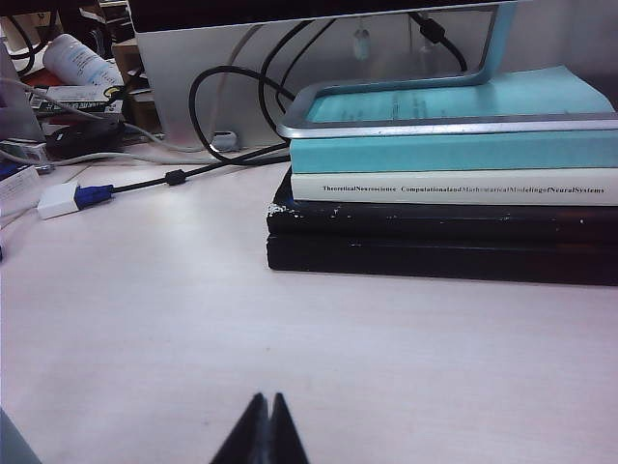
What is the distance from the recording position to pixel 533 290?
1.024 ft

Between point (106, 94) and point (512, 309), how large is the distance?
22.03 inches

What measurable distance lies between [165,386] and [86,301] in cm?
12.9

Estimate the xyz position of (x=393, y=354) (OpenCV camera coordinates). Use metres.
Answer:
(0.050, 0.078, 0.279)

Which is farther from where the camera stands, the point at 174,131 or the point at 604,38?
the point at 174,131

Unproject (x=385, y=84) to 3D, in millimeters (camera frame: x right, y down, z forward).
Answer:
(69, -142, 427)

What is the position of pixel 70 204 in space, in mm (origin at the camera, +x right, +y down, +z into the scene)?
(-263, -28, 476)

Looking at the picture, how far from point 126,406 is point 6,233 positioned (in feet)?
1.033

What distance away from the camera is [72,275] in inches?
15.40

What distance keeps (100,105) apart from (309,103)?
33.8cm

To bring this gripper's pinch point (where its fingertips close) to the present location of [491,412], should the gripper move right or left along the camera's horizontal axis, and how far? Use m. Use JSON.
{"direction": "right", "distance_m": 0.105}

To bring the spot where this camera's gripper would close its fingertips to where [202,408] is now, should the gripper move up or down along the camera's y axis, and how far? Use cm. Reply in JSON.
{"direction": "down", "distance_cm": 6.8}

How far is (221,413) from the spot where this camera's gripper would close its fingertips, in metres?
0.180

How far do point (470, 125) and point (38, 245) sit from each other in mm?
421

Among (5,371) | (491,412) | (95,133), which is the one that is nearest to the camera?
(491,412)

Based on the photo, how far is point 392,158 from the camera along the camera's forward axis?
1.067ft

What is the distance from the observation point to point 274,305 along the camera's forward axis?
329mm

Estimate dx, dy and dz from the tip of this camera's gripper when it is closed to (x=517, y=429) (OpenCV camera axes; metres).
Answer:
(0.114, 0.066, 0.133)

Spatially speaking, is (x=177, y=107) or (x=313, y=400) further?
(x=177, y=107)

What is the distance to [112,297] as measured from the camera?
0.358 m

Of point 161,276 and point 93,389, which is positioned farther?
point 161,276

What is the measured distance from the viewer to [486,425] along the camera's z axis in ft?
0.761

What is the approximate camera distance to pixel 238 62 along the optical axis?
0.509 metres

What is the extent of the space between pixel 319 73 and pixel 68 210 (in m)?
0.316

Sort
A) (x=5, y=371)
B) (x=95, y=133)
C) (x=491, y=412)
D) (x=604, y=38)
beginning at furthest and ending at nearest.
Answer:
(x=95, y=133) > (x=604, y=38) > (x=5, y=371) > (x=491, y=412)

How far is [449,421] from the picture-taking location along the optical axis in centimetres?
23.7

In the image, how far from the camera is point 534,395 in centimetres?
24.3
